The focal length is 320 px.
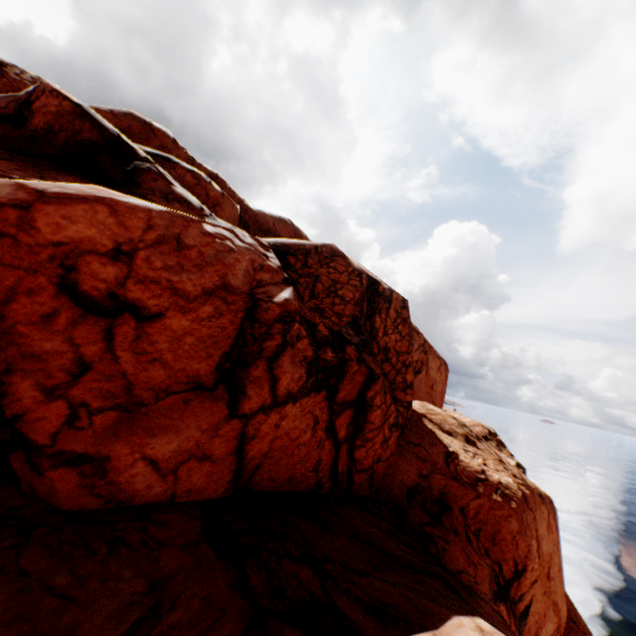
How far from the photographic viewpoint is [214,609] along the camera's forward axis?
13.9ft

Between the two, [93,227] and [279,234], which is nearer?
[93,227]

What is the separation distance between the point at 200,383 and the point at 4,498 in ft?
11.0

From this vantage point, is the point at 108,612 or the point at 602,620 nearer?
the point at 108,612

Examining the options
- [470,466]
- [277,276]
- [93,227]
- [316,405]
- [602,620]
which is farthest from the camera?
[602,620]

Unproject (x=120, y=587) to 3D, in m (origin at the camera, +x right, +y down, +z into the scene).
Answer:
(-2.64, 3.62, 4.26)

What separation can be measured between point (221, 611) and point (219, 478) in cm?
260

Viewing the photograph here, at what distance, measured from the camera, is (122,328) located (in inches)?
245

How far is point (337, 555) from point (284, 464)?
8.40 ft

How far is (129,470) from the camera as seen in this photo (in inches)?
222

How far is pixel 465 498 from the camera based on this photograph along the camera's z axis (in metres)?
11.9

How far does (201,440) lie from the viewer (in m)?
6.46

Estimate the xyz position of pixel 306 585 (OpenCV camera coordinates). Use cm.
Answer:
(-18, 411, 488)

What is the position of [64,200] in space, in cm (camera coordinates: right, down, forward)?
(-439, -204, 550)

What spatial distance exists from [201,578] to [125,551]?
4.05ft

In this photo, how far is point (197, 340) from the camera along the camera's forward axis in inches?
276

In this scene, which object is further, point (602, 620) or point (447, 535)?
point (602, 620)

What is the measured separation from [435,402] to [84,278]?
3197 cm

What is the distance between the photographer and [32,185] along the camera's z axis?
5543mm

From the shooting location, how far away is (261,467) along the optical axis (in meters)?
7.49

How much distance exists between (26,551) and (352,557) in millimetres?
4938

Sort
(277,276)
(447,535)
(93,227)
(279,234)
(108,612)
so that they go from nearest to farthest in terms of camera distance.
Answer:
(108,612) < (93,227) < (277,276) < (447,535) < (279,234)

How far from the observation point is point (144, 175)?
13906mm
